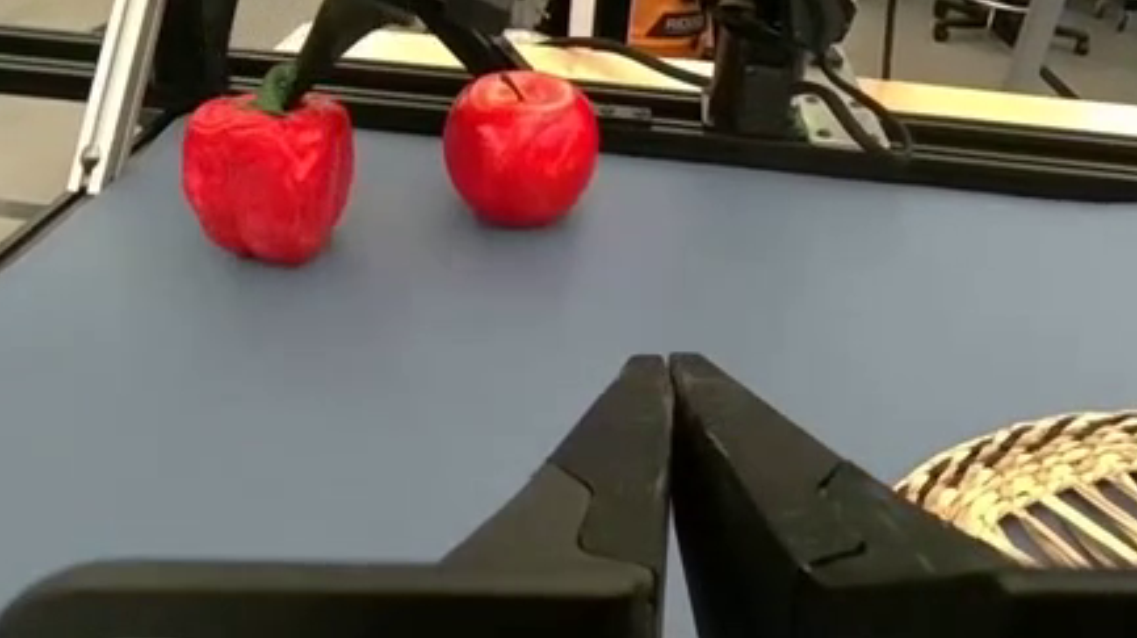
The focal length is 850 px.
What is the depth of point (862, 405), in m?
0.348
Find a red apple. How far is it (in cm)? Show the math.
Location: (521, 132)
Edge pixels: (521, 72), (521, 227)
Span in the image = 227 - 72 = 155 px
Actual span ≈ 7.9 cm
Distance = focal length × actual span / span in the image = 850 × 7.9 / 155 = 43.3 cm
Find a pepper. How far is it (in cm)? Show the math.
Location: (266, 148)
Edge pixels: (194, 214), (350, 133)
Span in the image = √((350 - 194)² + (214 - 133)²) = 176 px
Actual span ≈ 8.3 cm
Distance = focal length × actual span / span in the image = 850 × 8.3 / 176 = 40.1 cm
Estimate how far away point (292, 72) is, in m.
0.397
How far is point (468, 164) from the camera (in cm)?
42.1
